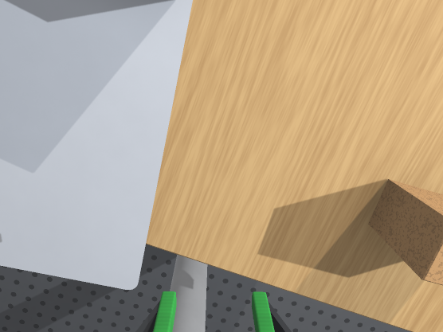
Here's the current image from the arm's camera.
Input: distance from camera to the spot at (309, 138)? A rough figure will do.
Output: 27cm, roughly.
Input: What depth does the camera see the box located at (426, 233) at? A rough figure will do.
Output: 22cm, roughly.
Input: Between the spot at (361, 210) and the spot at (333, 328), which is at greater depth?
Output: The farther one is the spot at (333, 328).
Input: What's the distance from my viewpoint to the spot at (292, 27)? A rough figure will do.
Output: About 25cm from the camera.
